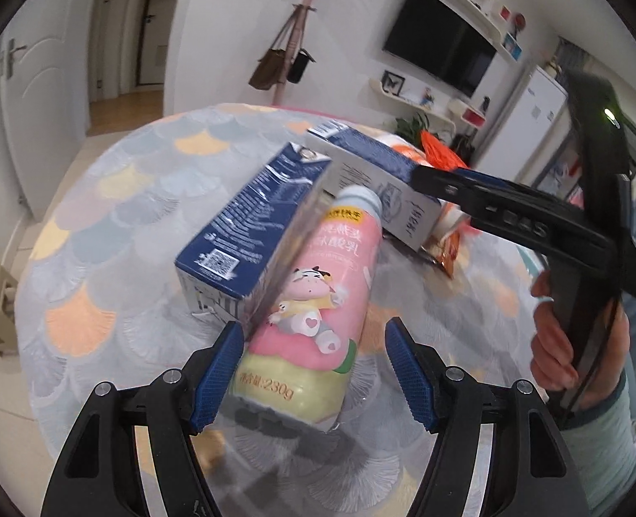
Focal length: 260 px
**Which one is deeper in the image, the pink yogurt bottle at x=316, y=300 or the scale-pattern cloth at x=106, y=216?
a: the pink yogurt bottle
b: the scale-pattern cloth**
b: the scale-pattern cloth

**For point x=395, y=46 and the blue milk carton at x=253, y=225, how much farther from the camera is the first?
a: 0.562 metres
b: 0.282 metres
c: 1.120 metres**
c: 1.120 metres

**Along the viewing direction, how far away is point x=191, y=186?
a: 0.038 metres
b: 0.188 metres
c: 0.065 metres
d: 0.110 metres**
b: 0.188 metres

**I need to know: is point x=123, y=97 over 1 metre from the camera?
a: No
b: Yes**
b: Yes

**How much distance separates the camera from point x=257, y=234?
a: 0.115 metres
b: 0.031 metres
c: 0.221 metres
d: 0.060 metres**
a: 0.115 metres

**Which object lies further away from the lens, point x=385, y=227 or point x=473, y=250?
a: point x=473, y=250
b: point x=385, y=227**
a: point x=473, y=250

